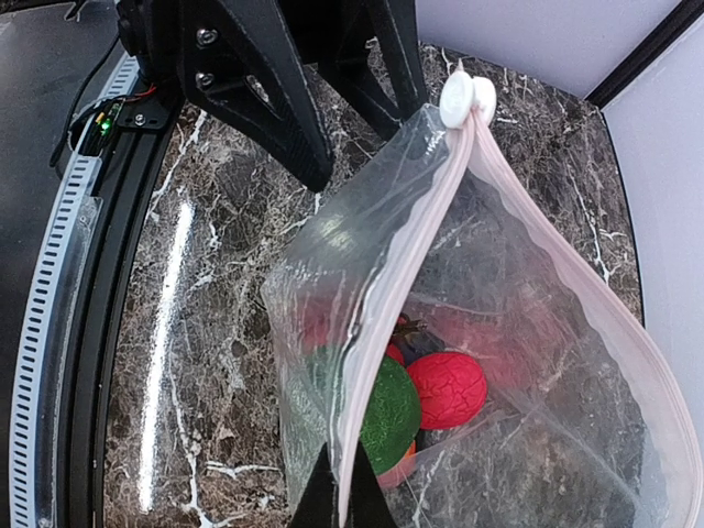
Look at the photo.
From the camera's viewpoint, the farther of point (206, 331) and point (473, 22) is point (473, 22).
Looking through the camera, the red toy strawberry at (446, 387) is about 26.1 cm away.
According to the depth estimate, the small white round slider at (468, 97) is 8.4 cm from the camera.
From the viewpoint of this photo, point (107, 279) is 34.7 cm away.
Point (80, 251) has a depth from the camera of 34.7 cm.
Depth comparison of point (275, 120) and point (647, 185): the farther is point (647, 185).
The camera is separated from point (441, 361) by 27.5 cm.
